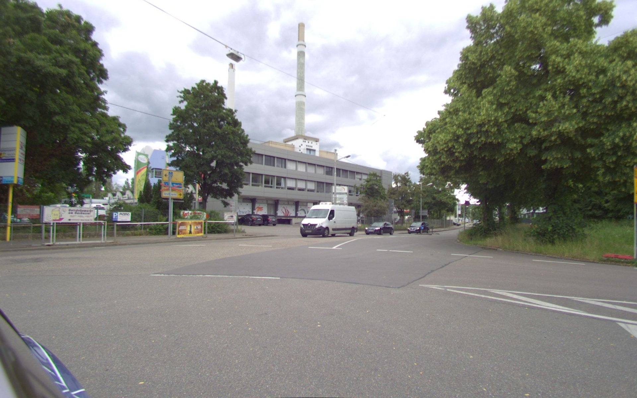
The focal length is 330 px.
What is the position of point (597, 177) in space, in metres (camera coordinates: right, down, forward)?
(13.62, -0.93, 15.86)

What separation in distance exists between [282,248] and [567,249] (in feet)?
39.4

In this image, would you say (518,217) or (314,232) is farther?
(518,217)

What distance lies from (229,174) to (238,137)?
3.34 metres

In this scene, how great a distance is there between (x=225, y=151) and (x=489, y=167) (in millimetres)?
17282

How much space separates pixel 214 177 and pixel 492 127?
719 inches

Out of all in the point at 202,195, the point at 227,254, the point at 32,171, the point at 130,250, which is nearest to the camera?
the point at 227,254

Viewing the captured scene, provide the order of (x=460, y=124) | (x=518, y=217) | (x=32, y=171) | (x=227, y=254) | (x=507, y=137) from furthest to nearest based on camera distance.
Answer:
1. (x=518, y=217)
2. (x=32, y=171)
3. (x=460, y=124)
4. (x=507, y=137)
5. (x=227, y=254)

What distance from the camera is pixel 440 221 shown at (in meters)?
73.6

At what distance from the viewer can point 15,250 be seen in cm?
1278

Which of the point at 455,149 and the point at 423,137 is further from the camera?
the point at 423,137

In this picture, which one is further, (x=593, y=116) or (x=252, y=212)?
(x=252, y=212)

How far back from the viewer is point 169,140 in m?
24.0

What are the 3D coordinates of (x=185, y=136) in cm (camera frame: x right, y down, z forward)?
(-928, -434, 2397)

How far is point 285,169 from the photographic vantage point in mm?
56458

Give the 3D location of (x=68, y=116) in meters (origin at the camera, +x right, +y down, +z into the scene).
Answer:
(-12.18, -3.95, 16.47)

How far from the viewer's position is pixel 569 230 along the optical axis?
15618 millimetres

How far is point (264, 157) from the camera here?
5372cm

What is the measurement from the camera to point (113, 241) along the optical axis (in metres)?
15.3

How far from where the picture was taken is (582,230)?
15.3 meters

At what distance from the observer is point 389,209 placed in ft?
162

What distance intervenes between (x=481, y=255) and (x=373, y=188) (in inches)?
1476

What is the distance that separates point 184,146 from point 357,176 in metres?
49.5
